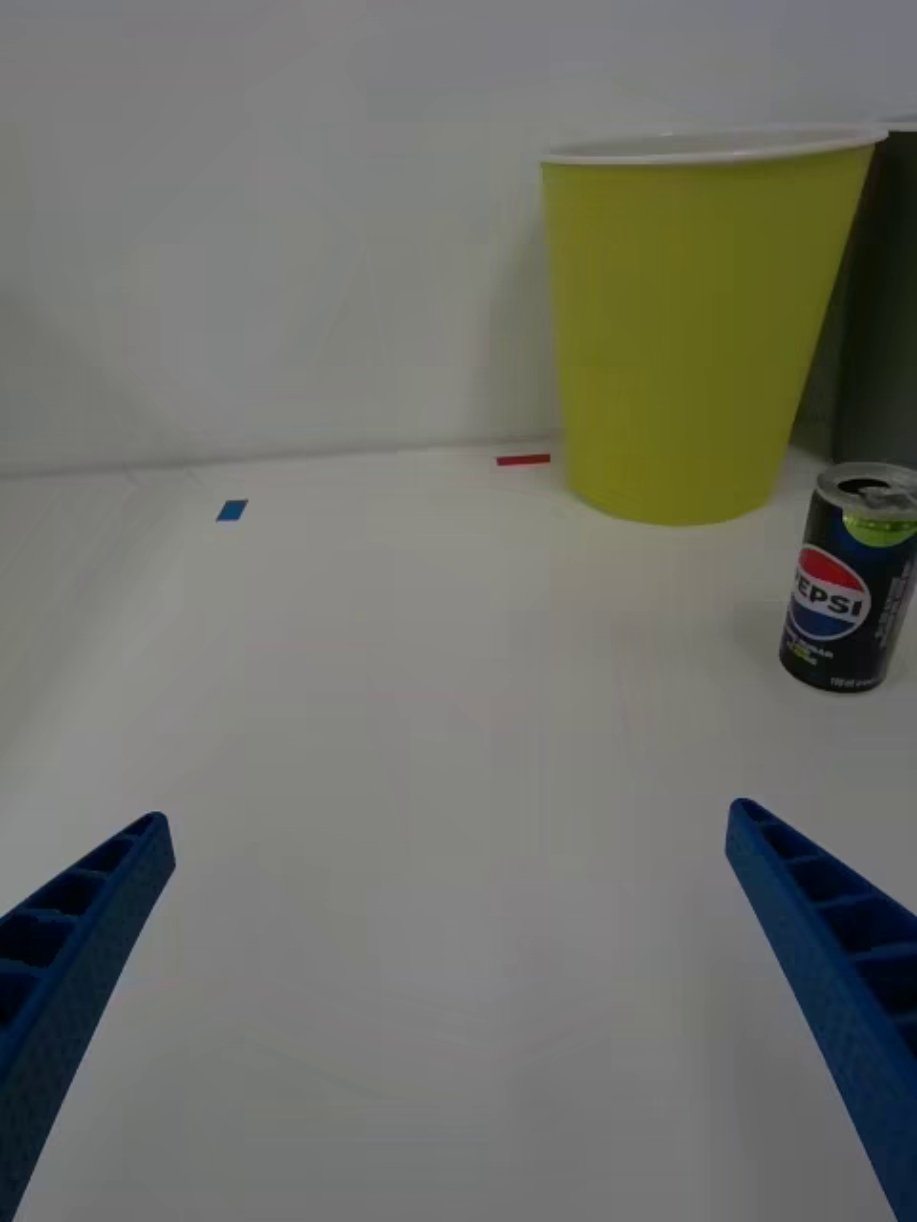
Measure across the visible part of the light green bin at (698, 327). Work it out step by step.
Physical span ≈ 27.8 cm
Edges: (712, 135), (734, 518)
Span in pixels = √((734 − 712)² + (518 − 135)²) = 384 px
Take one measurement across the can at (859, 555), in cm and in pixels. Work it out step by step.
Physical span ≈ 11.4 cm
Edges: (831, 692), (879, 462)
Span in pixels = √((879 − 831)² + (692 − 462)²) = 235 px
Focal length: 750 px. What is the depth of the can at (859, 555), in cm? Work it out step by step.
Distance from the camera = focal length × physical span ÷ span in pixels = 750 × 11.4 ÷ 235 = 36.4 cm
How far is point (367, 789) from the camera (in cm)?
34.8
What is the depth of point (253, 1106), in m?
0.237
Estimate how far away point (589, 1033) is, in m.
0.247
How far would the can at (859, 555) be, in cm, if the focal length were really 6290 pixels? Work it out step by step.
Distance from the camera = focal length × physical span ÷ span in pixels = 6290 × 11.4 ÷ 235 = 305.1 cm
